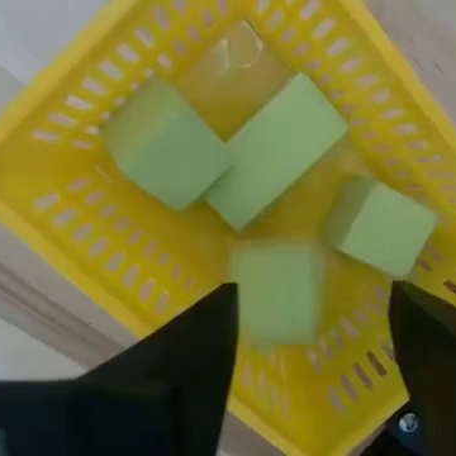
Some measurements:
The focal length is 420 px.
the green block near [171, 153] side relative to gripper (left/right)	left
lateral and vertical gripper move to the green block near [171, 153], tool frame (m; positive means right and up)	-0.046, 0.030
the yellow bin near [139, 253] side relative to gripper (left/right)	left
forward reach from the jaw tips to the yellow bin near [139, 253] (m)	0.049
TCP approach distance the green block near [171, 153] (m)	0.047
